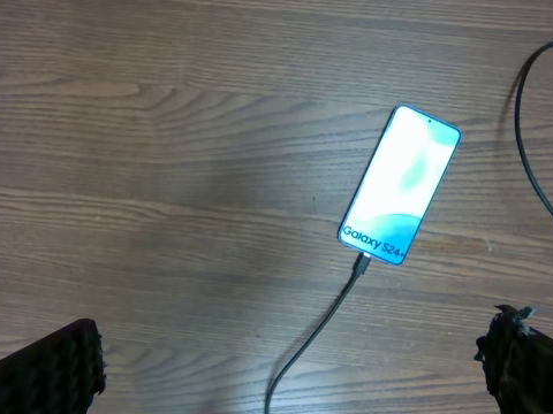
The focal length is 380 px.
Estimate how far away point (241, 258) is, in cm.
40.4
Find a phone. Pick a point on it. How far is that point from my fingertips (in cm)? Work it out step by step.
Where the fingertips would meet: pixel (279, 340), depth ~ 9.5 cm
Phone: pixel (418, 142), depth ~ 38.9 cm
Ahead = object depth - fingertip depth = 38.9 - 9.5 = 29.4 cm
Right of the fingertips ~ 14.2 cm
Down from the fingertips ~ -10.2 cm
Distance = sqrt(ahead**2 + right**2 + down**2) = sqrt(29.4**2 + 14.2**2 + (-10.2)**2) = 34.2 cm
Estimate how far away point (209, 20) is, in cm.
39.0
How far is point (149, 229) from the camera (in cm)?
40.2
